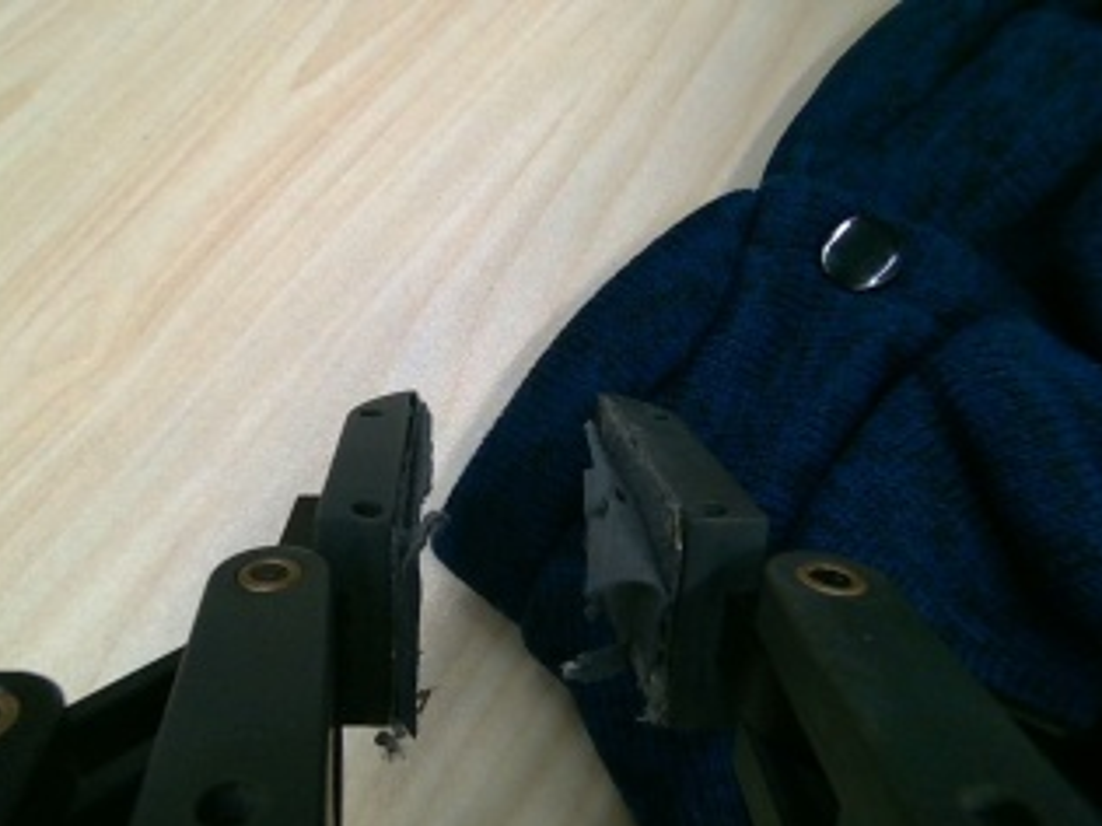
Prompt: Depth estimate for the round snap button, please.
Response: 14cm

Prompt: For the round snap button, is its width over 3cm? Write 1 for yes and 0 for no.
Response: 0

